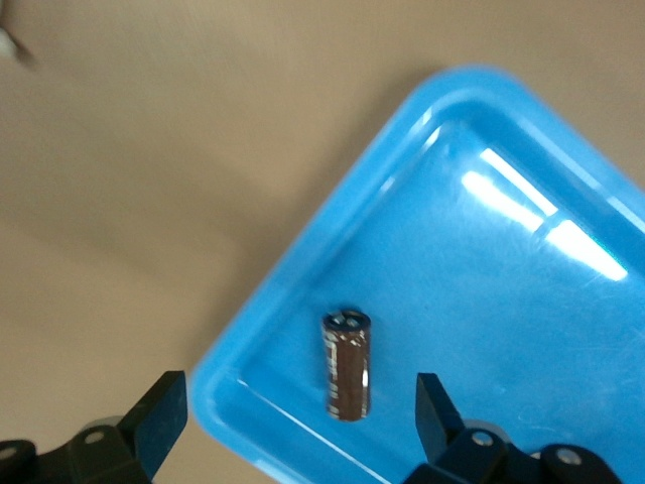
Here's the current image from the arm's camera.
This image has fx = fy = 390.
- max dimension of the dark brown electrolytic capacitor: 66mm
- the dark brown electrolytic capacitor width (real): 24mm
